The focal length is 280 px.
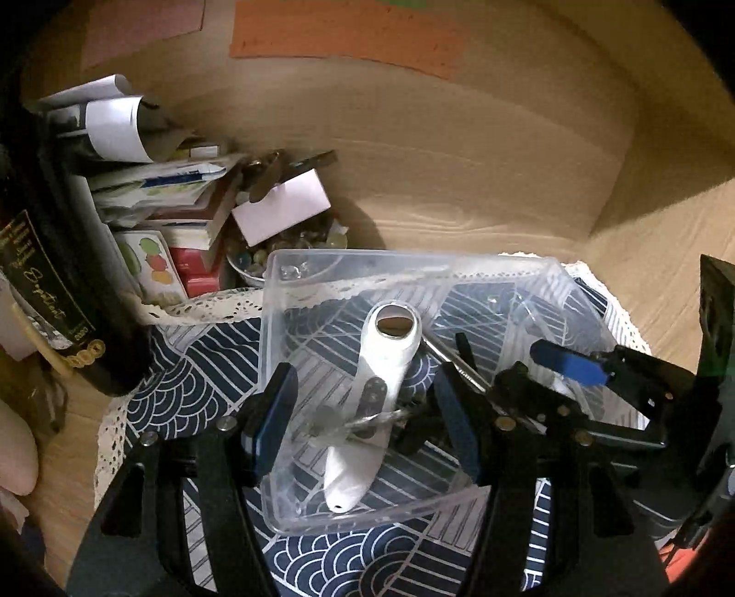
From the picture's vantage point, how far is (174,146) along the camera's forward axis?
15.8 centimetres

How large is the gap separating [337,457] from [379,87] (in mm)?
286

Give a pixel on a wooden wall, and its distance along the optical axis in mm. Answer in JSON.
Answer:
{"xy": [460, 161], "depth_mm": 266}

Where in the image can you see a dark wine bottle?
[55,285]

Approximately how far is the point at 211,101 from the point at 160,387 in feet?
0.793

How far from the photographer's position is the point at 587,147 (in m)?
0.251

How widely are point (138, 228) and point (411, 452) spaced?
9.19 inches

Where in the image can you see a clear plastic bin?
(271,322)

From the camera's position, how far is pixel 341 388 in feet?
0.639

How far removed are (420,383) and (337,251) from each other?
0.115m

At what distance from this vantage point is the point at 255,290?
20.8 cm

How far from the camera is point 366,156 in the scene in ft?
0.823

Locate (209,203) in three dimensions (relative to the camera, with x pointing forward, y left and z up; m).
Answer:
(0.164, 0.108, 0.064)

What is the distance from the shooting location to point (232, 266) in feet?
0.678

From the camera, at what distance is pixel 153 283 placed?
6.74 inches

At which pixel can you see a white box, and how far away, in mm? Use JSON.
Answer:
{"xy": [280, 207], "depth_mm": 198}

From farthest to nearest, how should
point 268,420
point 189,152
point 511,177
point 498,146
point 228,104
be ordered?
point 511,177
point 498,146
point 228,104
point 189,152
point 268,420

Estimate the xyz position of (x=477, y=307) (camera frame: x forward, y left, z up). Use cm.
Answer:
(27.3, -11.2, -1.1)

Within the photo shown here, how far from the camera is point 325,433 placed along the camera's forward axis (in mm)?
156

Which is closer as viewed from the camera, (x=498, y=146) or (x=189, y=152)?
(x=189, y=152)

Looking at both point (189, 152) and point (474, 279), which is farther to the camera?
point (474, 279)

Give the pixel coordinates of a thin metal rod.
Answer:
[453, 358]
